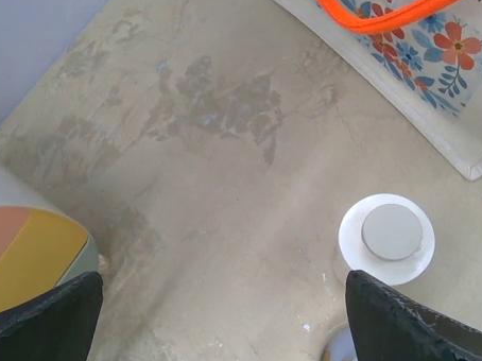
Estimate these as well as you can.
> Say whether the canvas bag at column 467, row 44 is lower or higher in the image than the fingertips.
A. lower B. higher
B.
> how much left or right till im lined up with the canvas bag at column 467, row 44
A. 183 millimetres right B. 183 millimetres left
A.
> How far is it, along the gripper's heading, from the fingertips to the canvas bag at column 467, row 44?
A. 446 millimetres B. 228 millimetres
B.
